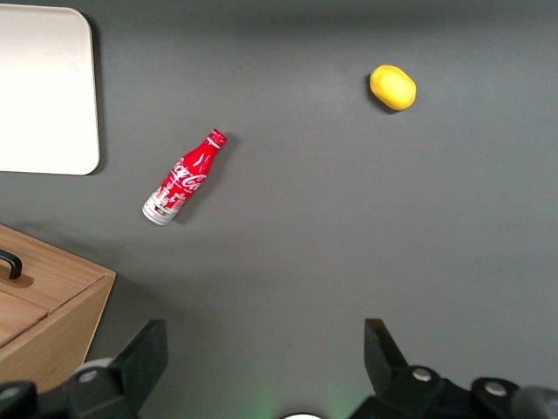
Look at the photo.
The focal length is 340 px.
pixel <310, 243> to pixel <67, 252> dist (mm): 457
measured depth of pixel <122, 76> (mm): 569
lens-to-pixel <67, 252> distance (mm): 626
